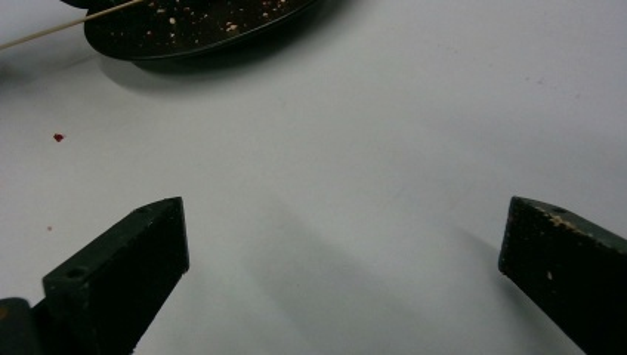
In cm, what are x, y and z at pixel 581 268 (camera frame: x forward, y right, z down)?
(6.2, 5.2, 1.8)

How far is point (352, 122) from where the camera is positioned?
0.497ft

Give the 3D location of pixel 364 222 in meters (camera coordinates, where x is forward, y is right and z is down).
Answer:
(0.121, 0.019, 0.017)

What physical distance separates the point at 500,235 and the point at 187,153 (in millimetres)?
143

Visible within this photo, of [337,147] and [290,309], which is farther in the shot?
[337,147]

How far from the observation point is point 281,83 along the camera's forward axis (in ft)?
0.59

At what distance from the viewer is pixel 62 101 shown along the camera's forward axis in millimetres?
218

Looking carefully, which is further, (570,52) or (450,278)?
(570,52)

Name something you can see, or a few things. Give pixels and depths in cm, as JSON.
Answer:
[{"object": "small red crumb", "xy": [58, 136], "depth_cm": 19.4}]

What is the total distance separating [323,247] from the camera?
0.390ft

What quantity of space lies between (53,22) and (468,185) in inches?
15.35

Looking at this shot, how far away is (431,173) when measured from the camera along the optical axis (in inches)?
4.99

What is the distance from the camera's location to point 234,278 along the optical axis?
0.391 feet

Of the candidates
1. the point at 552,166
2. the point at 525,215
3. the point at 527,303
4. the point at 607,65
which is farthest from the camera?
the point at 607,65

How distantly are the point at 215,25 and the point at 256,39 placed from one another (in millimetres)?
28

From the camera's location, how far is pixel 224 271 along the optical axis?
0.399 feet

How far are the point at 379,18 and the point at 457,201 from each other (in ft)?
0.43

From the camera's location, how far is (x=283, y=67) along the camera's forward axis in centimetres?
18.8
